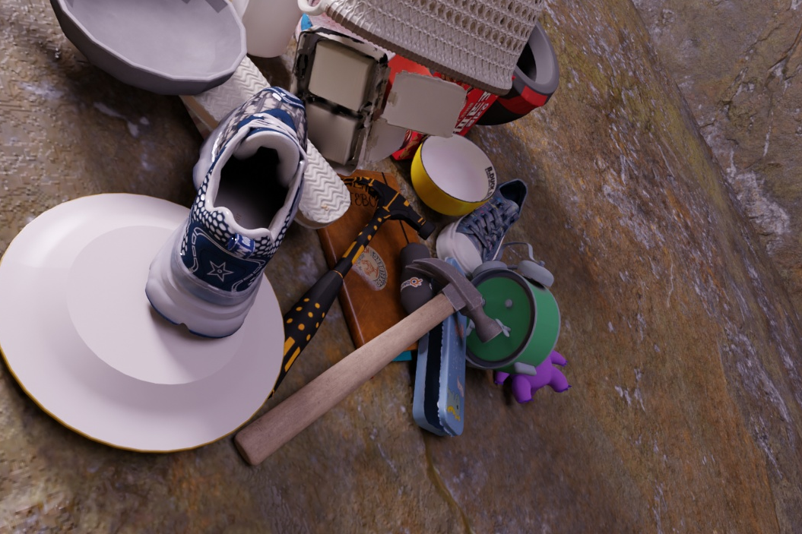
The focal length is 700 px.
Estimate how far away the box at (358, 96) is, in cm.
77.1
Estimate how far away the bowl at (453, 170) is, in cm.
93.8
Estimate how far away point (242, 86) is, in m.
0.696
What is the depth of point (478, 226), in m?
0.929
